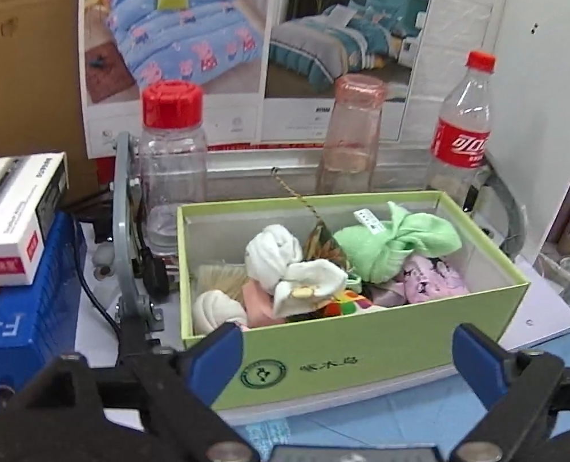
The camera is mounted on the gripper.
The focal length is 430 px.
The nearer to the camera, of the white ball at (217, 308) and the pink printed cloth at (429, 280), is the white ball.
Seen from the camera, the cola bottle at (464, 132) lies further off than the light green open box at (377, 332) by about 4.6 inches.
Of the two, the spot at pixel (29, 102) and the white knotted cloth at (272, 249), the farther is the spot at pixel (29, 102).
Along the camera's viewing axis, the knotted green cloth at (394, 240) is 14.9 inches out.
